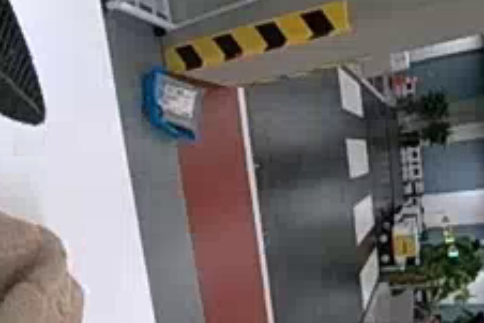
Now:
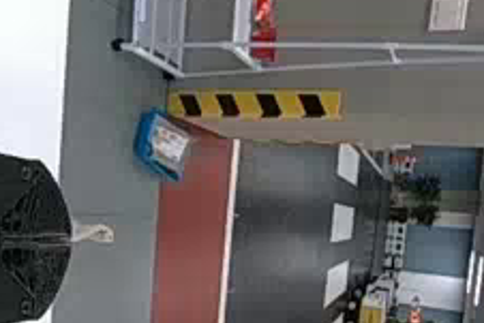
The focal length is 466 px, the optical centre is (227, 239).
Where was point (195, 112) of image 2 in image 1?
[196, 63]
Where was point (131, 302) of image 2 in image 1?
[177, 271]
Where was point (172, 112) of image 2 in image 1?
[172, 69]
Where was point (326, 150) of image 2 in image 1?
[327, 86]
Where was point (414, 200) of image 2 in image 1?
[422, 121]
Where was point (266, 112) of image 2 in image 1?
[270, 43]
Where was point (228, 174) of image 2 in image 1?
[239, 125]
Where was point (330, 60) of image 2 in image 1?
out of view
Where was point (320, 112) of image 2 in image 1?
[327, 28]
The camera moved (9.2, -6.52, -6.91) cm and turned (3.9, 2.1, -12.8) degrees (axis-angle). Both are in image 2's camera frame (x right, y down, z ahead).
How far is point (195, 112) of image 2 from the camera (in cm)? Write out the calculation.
Same point in image 1: (196, 63)
Lens distortion: small
Corrected for the turn = (196, 63) rotated by (-3.9, -2.1, 12.8) degrees = (215, 94)
Shift in x = 215 - 195 = 20 px
Pixels from centre = 215 - 227 = -12 px
Depth = (focal length * move right - pixels from centre * move ahead) / shift = (466 * 9.2 - (-12) * (-6.91)) / 20 = (4287.2 - 82.92) / 20 = 4204.28 / 20 = 210.2 cm
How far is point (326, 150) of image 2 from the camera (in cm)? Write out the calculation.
Same point in image 1: (327, 86)
Lens distortion: small
Corrected for the turn = (327, 86) rotated by (-3.9, -2.1, 12.8) degrees = (335, 144)
Shift in x = 335 - 326 = 9 px, too small to triangulate
Depth by eye ~ 563.3 cm
